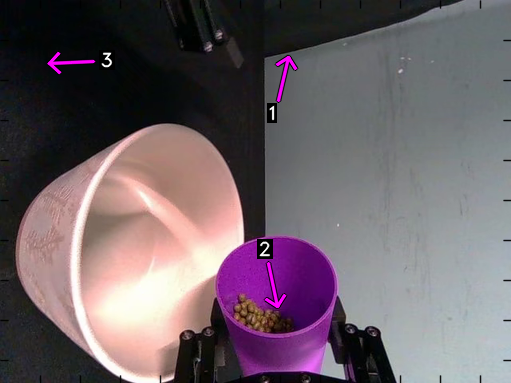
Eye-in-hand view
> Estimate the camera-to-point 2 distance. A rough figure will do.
I'd say 17 centimetres.
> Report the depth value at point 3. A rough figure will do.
It's roughly 18 centimetres from the lens.
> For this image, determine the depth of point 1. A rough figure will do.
Somewhere near 77 centimetres.
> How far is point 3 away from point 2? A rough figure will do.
approx 19 centimetres
